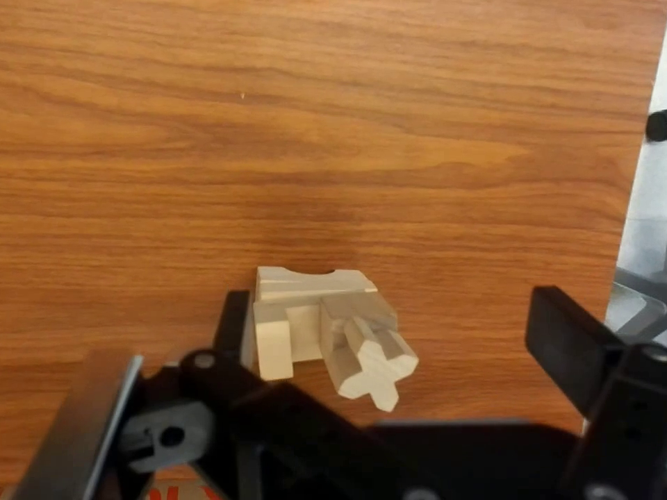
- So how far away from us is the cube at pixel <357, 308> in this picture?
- 22.4 cm
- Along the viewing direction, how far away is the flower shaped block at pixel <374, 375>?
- 19.5 cm
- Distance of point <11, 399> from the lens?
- 28.3 cm
